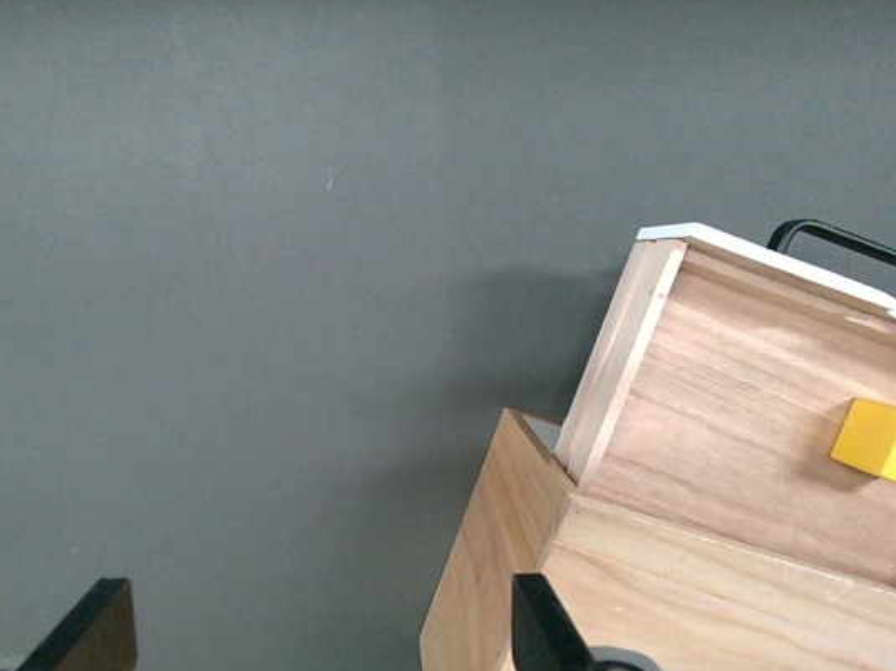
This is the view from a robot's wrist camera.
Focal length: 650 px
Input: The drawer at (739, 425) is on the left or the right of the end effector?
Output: Hmm, right.
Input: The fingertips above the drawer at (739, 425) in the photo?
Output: No.
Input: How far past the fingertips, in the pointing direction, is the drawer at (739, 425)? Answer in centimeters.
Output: Looks like 30.5 centimeters.
